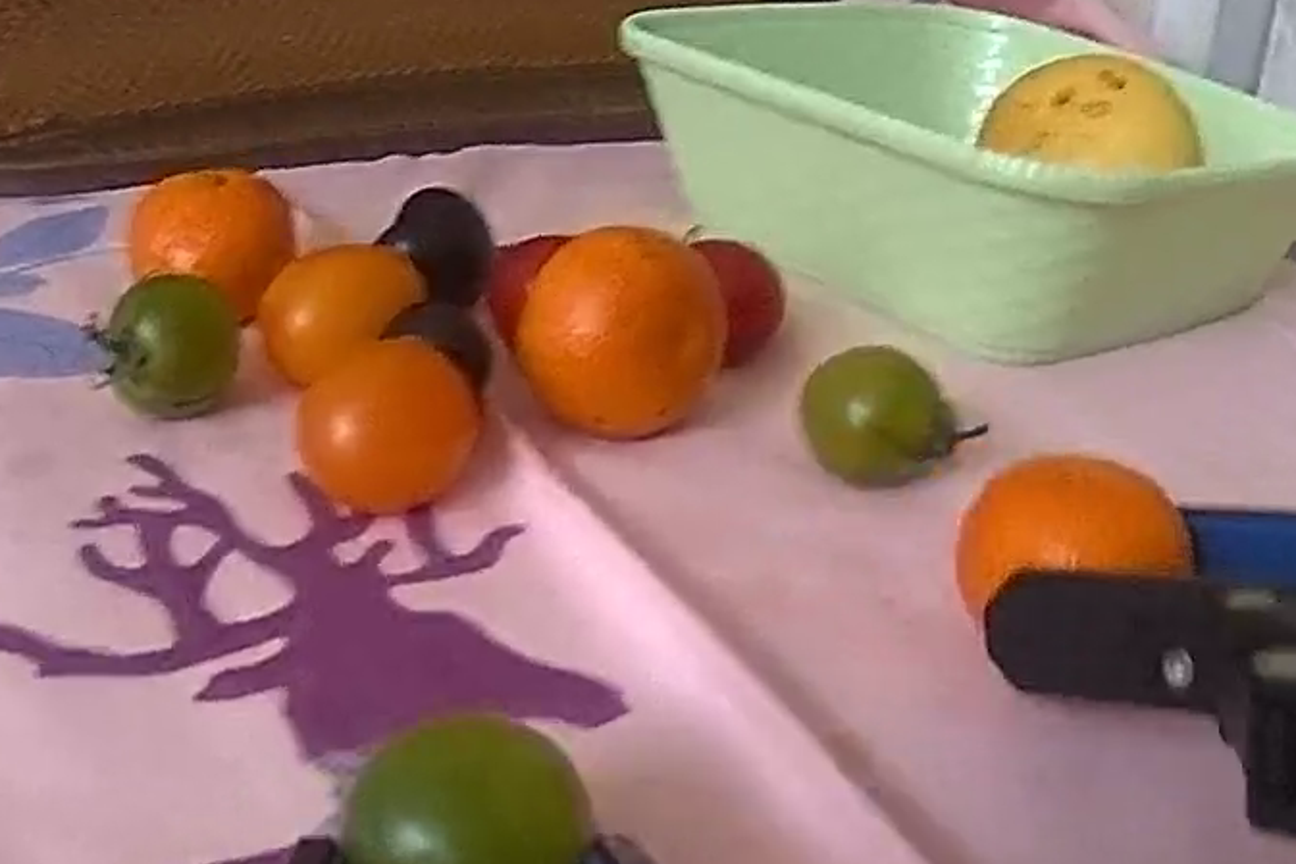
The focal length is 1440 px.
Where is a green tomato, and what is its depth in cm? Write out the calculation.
Pixel: (465, 832)
Endpoints: (339, 838), (592, 838)
Apparent span = 592 - 339 = 253 px
Physical span ≈ 2.7 cm
Depth = focal length * physical span / apparent span = 1440 * 2.7 / 253 = 15.4 cm
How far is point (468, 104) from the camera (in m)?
0.482
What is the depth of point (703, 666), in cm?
21.8
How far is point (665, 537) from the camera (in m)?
0.257
